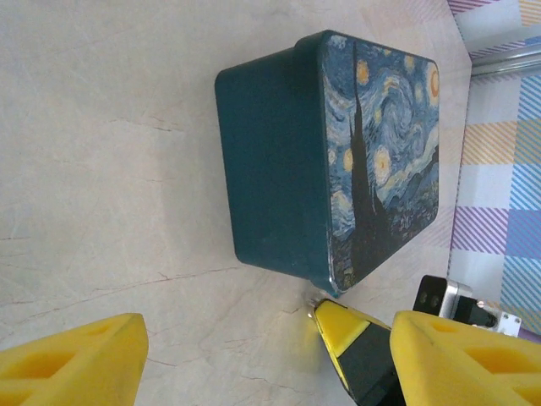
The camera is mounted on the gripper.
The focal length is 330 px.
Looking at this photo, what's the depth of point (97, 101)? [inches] Roughly 5.8 inches.
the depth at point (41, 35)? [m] I'd estimate 0.132 meters.
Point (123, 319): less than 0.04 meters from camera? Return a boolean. false
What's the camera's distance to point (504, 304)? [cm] Around 59.5 centimeters.
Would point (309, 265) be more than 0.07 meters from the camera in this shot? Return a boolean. true
